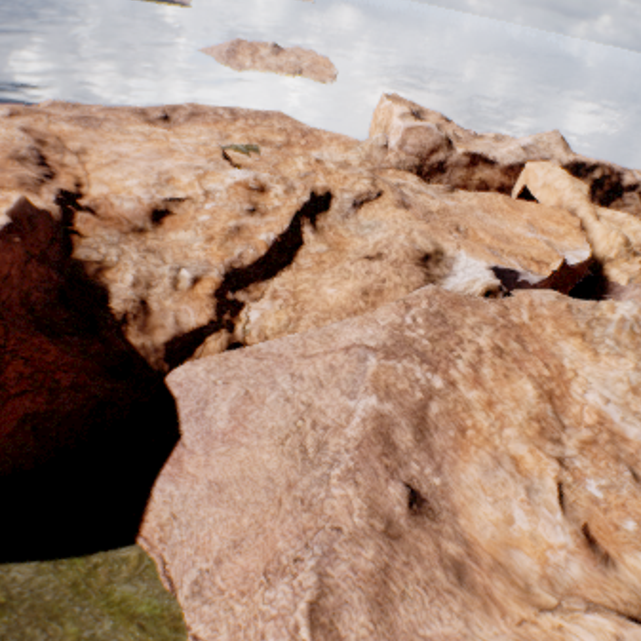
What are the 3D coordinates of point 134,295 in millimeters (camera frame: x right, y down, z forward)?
(-8620, -1245, 29892)

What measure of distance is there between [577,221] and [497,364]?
2998cm

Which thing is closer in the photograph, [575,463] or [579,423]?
[575,463]

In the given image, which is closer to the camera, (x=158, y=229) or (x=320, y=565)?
(x=320, y=565)

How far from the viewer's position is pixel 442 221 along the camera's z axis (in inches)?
1871

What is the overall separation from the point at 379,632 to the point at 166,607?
235 inches

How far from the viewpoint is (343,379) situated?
2439 centimetres

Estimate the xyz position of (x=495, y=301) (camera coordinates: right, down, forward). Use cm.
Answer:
(952, -105, 3186)

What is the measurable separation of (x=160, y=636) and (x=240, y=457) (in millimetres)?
7064

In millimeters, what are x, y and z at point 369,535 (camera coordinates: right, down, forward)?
(1551, 6259, 18124)

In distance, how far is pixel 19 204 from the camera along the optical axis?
2664 centimetres

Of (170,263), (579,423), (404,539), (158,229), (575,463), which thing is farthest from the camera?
(158,229)

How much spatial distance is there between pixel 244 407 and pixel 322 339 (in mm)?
5168

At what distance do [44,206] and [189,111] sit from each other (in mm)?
36313

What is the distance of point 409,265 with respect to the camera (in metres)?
34.1

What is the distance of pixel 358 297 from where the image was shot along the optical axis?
32.7m

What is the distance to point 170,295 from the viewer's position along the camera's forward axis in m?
31.3

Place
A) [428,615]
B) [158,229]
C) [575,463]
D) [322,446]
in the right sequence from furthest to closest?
1. [158,229]
2. [575,463]
3. [322,446]
4. [428,615]

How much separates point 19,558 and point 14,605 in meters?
1.97

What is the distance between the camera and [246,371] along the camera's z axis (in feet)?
89.8

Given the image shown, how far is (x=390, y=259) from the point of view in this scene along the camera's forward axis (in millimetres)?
34394

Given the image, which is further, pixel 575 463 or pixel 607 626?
pixel 575 463

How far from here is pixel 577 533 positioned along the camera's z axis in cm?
2038
